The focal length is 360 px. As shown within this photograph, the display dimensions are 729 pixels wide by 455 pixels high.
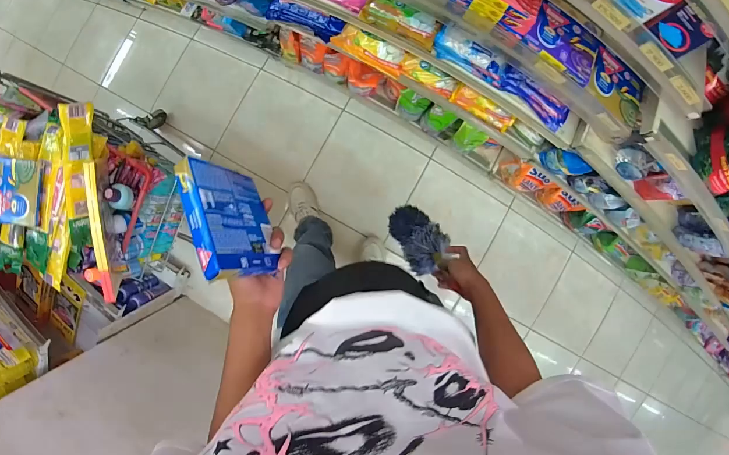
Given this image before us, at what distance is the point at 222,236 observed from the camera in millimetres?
356

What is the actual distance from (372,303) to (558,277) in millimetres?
1312

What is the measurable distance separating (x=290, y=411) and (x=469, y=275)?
16.98 inches

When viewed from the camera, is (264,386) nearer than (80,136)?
Yes

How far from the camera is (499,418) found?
26.3 centimetres

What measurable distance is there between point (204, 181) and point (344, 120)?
3.517 ft

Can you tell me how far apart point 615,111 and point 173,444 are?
0.828 m

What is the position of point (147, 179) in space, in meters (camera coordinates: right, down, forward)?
(-0.461, -0.100, 0.664)

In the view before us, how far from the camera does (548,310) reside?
1.455 m

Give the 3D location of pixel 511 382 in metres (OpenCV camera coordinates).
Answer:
(0.190, 0.195, 0.399)

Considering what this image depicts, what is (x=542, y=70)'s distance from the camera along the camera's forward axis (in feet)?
1.720

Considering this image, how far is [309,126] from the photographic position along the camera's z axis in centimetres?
136.2

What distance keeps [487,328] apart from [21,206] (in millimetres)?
902

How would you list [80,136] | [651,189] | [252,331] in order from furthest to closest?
1. [651,189]
2. [80,136]
3. [252,331]

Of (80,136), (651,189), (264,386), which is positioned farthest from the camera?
(651,189)

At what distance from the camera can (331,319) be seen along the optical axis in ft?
1.521

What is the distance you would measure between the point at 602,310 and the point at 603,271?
0.195m

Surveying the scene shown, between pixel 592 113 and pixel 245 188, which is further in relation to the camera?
pixel 592 113

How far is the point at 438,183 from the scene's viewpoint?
4.503 ft

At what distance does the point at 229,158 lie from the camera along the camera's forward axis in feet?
4.470

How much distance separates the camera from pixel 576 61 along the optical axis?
48.5cm

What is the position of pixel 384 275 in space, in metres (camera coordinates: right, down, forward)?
(0.028, 0.068, 0.510)
